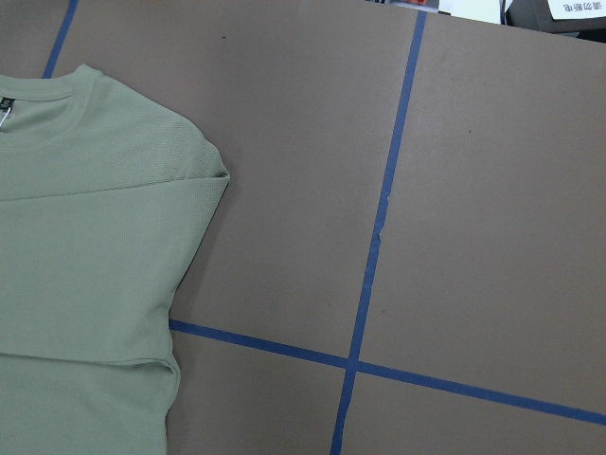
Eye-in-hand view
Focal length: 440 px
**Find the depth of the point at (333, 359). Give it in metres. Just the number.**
0.429

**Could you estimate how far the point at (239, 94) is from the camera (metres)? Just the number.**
0.487

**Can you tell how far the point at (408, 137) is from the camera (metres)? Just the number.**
0.473

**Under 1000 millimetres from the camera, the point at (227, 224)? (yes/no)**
yes

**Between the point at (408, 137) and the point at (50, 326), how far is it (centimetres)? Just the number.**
41.5

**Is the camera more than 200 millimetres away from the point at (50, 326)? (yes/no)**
yes

